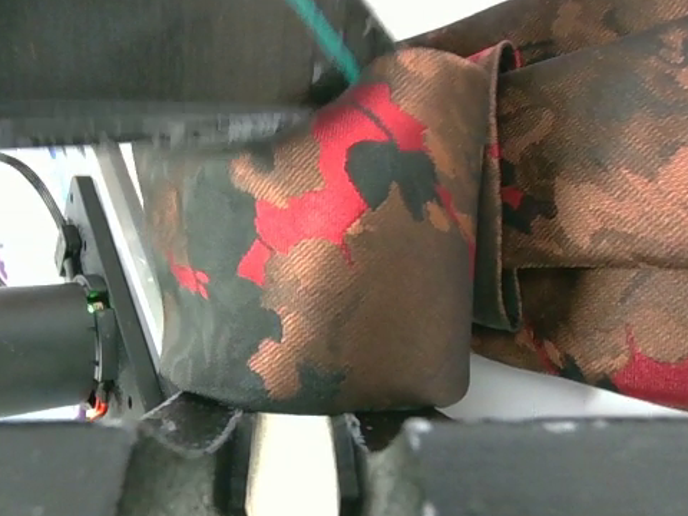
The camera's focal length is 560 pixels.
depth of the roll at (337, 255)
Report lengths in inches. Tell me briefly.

The depth of the roll at (337, 255) is 3.3in.

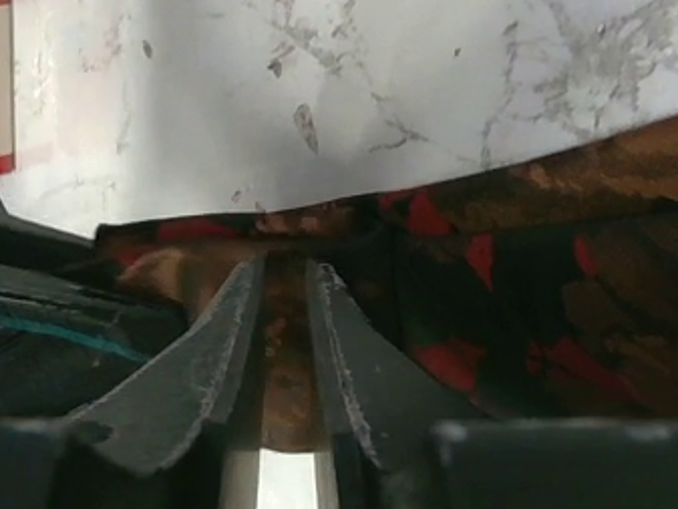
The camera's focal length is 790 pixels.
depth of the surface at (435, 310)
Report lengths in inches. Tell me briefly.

The depth of the surface at (435, 310) is 5.5in.

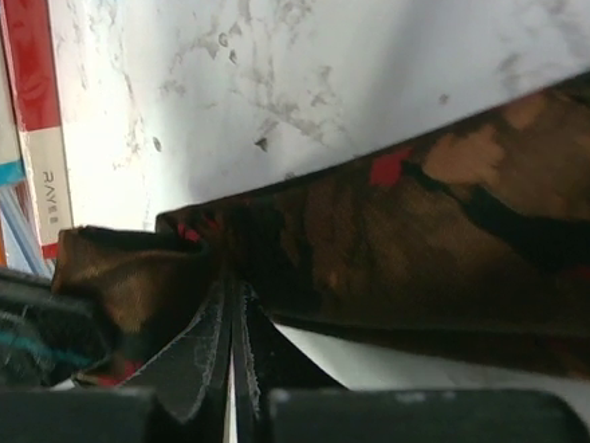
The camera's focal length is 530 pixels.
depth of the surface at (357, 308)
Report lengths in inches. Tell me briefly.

The depth of the surface at (357, 308) is 4.4in.

